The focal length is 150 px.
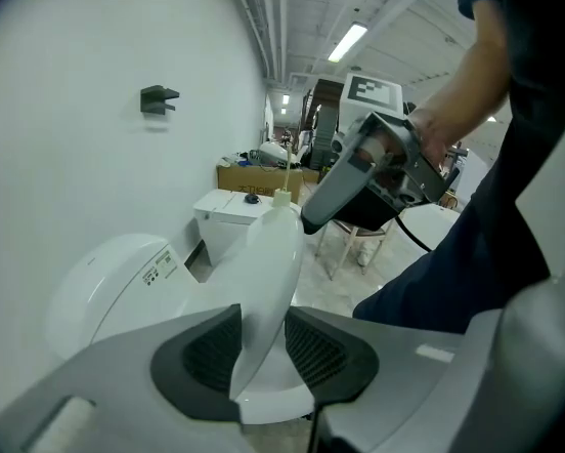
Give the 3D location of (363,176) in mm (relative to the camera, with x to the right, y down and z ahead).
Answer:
(74, -44, 130)

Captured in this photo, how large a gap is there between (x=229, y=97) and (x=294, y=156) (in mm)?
975

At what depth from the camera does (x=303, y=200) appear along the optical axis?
269.2cm

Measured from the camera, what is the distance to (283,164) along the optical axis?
4.966 feet

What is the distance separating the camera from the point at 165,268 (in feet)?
1.156

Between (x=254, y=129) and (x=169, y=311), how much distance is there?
342.9 centimetres

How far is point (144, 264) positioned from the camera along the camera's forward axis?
28.4 centimetres

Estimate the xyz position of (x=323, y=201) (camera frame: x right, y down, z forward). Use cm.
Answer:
(3.8, -2.3, 14.1)

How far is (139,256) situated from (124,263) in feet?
0.148

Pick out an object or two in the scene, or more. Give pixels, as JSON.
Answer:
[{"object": "toilet lid", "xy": [274, 255]}]

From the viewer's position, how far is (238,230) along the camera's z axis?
0.895 metres

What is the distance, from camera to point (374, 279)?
1242 millimetres

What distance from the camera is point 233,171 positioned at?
138.8cm

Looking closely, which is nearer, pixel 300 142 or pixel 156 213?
pixel 156 213

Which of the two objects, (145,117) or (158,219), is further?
(158,219)

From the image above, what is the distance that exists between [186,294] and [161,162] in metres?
0.676

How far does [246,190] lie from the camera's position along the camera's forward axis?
1.480 m

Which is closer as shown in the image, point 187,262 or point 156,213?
point 156,213
